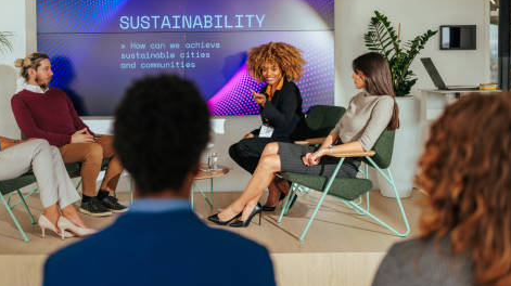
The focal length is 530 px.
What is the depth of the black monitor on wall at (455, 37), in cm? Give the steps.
Endpoints: (439, 37), (476, 37)
Actual span ≈ 39.8 cm
Span in pixels = 476 - 439 = 37 px
Distance = focal length * actual span / span in pixels = 530 * 39.8 / 37 = 570.1 cm
